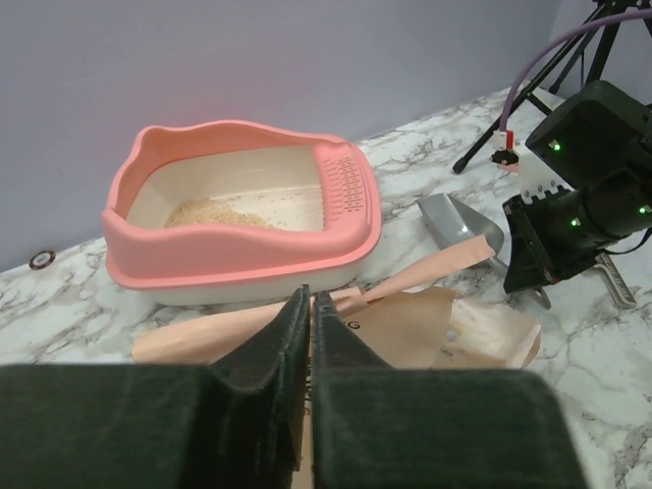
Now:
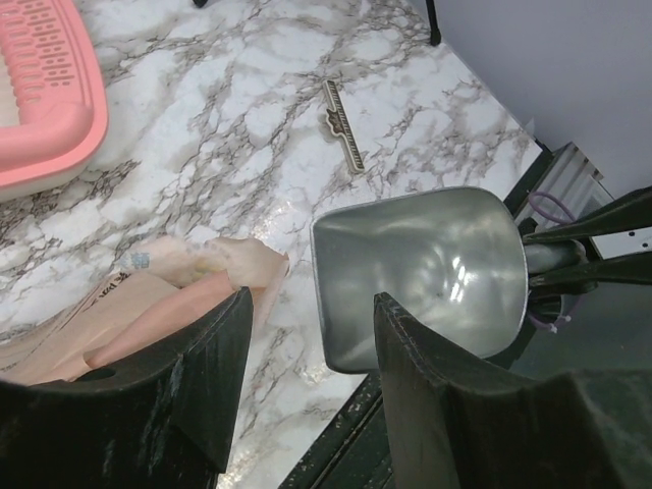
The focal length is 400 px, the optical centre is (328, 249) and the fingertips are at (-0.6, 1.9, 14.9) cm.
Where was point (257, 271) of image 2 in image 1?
[502, 341]
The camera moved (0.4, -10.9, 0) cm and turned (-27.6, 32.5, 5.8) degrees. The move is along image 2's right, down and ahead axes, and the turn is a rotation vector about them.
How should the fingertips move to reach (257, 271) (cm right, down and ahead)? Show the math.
In image 1: (502, 341)
Lens distortion: small
Corrected for the turn = (502, 341) rotated by (27.6, -32.5, -5.8) degrees = (259, 134)
Disparity in y = 134 - 271 = -137 px
Pixels from centre = 134 - 249 = -115 px
Depth = (focal length * move down - pixels from centre * move ahead) / disparity = (400 * (-10.9) - (-115) * 0) / (-137) = (-4360 - 0) / (-137) = -4360 / (-137) = 31.8 cm
Right of the camera = (x - centre x) * depth / focal length = (257 - 328) * 31.8 / 400 = -5.6 cm
Down from the camera = (y - centre y) * depth / focal length = (271 - 249) * 31.8 / 400 = 1.7 cm
From the fingertips = (right, down, depth) - fingertips = (-5.6, 1.7, 31.8) - (-0.6, 1.9, 14.9) = (-5.0, -0.2, 16.9) cm
If I closed now, would that point be between the fingertips? no
